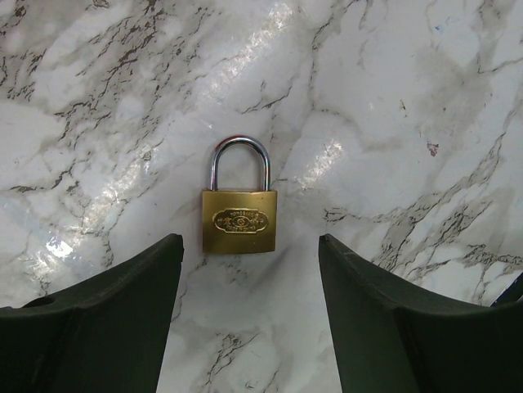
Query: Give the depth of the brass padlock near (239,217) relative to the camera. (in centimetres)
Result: 15.6 centimetres
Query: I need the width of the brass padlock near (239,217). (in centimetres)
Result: 3.6 centimetres
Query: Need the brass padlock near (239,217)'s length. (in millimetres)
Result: 57 millimetres
